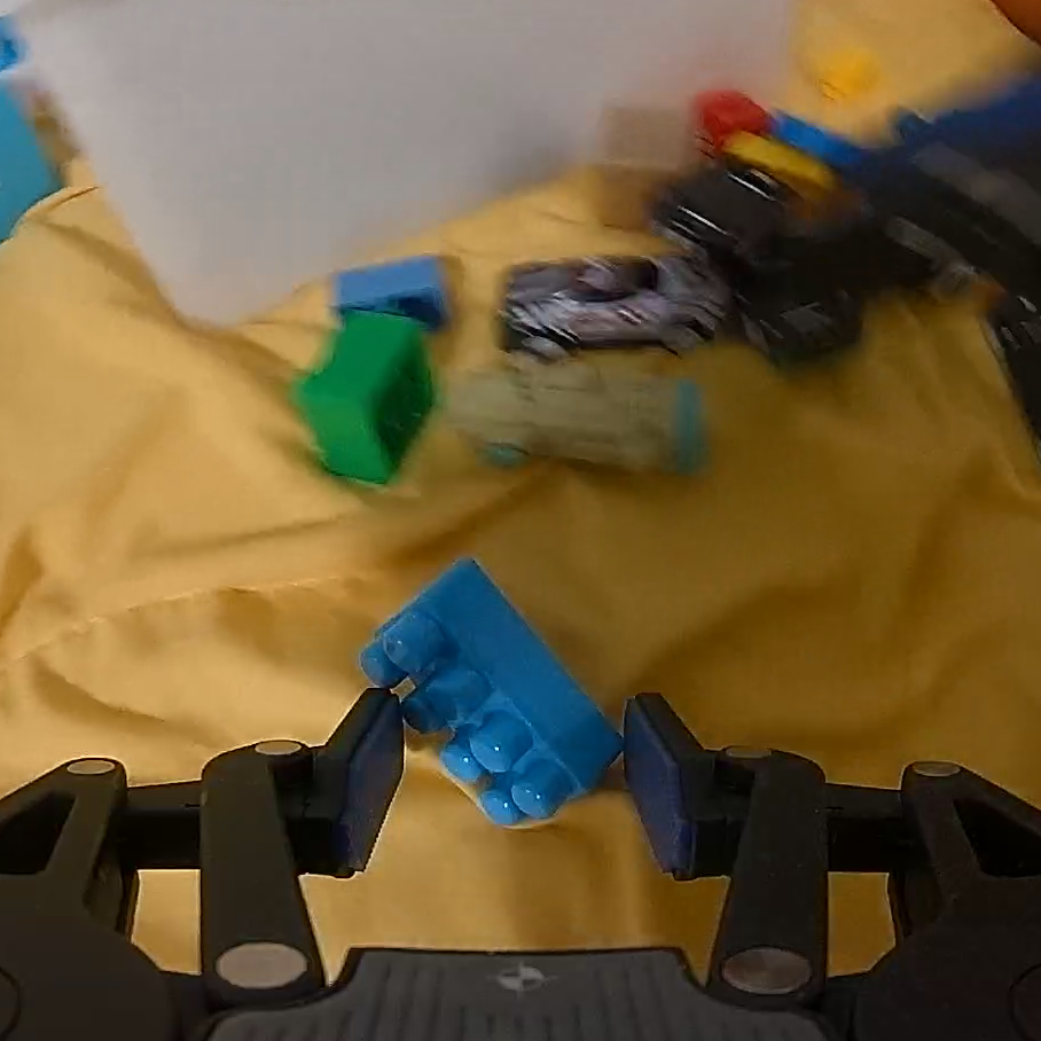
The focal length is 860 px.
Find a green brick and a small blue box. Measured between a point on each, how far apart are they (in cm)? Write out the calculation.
Green brick: pixel (369, 396), depth ~ 19.2 cm
Small blue box: pixel (407, 287), depth ~ 23.0 cm
Offset across the image ~ 3.7 cm
Depth offset = 23.0 - 19.2 = 3.8 cm
Distance = sqrt(offset across the image**2 + depth offset**2) = sqrt(3.7**2 + 3.8**2) = 5.3 cm
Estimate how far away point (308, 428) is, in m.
0.203
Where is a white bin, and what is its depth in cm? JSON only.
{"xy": [318, 8], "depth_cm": 17.7}
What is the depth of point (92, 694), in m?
0.185
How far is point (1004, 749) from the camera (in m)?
0.154
